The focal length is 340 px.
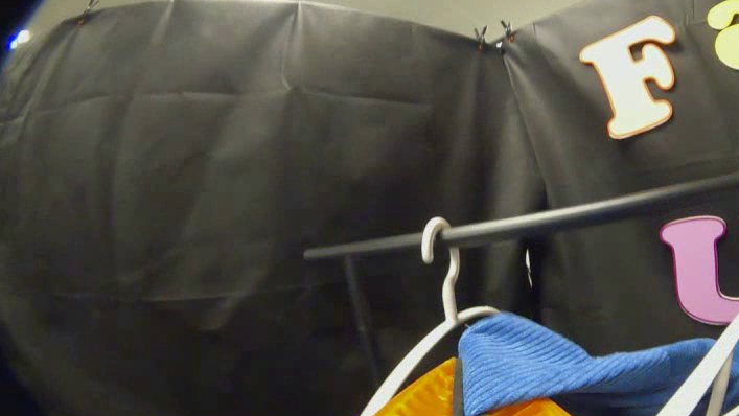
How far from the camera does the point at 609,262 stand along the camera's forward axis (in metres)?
0.59

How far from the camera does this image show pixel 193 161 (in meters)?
0.46

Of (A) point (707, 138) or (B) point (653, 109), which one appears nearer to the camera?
(A) point (707, 138)

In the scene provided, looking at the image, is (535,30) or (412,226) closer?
(412,226)

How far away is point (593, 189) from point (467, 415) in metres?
0.74

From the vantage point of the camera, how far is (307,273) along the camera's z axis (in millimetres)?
489

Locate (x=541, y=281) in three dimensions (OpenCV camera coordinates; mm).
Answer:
(421, 215, 733)

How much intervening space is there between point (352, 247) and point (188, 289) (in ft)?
0.99

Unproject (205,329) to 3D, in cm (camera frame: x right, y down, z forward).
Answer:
(-24.8, 18.8, 41.1)

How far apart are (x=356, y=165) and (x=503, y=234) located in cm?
40.0

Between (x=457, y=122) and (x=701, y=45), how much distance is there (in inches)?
25.04

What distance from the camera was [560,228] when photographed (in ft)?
0.60

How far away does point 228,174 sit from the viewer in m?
0.48

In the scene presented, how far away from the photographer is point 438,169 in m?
0.66

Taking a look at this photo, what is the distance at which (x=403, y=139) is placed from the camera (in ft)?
2.09

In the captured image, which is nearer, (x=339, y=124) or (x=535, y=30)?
(x=339, y=124)

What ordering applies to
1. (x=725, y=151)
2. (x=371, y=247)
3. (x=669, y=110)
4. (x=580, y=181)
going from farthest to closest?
(x=580, y=181), (x=669, y=110), (x=725, y=151), (x=371, y=247)

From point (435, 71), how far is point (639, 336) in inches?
34.16

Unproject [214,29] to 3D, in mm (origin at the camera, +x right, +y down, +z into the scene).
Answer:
(-344, -385, 533)

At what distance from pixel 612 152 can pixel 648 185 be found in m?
0.13

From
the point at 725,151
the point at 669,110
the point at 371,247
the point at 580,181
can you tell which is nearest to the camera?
the point at 371,247

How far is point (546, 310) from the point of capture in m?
0.72

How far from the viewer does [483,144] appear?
29.00 inches
